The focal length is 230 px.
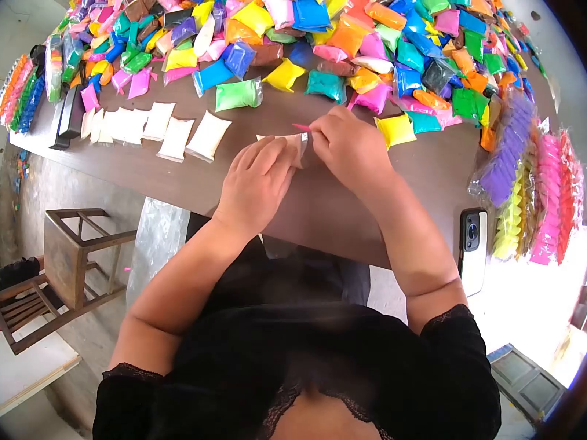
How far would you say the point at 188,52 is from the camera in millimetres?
275

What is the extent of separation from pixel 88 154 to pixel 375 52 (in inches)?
23.91

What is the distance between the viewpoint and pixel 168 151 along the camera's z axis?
31.7 centimetres

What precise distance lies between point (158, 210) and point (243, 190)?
27.69 inches

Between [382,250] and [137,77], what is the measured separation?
547 mm

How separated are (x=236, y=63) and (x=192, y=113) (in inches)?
4.45

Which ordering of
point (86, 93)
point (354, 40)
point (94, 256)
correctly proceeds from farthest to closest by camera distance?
1. point (94, 256)
2. point (86, 93)
3. point (354, 40)

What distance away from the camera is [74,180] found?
0.944 metres

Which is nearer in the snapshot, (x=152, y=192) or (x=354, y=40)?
(x=354, y=40)

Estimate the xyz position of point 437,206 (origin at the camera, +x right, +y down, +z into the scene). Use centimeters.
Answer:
(25.0, -2.0, 33.1)

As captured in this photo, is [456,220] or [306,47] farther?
[456,220]

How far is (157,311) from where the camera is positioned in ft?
0.755

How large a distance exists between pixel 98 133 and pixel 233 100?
0.312 m

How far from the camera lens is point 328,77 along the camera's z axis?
29.6 cm

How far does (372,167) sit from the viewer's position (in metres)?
0.241

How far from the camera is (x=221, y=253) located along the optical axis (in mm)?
278

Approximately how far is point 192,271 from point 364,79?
1.194 ft

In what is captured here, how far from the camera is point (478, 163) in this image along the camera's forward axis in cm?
32.6

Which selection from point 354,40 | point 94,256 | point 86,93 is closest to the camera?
point 354,40

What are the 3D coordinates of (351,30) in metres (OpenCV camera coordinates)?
(0.094, -0.275, 0.236)

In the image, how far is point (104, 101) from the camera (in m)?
0.317

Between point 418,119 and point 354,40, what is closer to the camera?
point 354,40

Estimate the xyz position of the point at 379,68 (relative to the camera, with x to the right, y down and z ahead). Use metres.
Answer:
(0.143, -0.235, 0.279)
